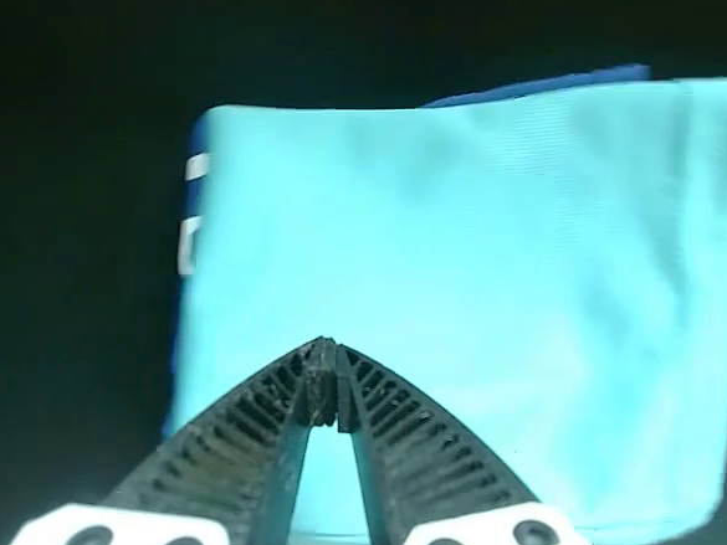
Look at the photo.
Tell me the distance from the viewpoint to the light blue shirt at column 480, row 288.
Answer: 9.6 inches.
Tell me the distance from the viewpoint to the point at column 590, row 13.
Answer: 11.9 inches.
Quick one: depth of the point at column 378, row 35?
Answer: 11.3 inches.
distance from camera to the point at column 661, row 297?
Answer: 9.8 inches.
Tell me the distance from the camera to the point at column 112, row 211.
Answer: 10.2 inches.
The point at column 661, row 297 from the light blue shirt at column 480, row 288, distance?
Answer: 3.1 inches.
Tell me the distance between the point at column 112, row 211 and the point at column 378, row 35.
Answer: 6.2 inches.
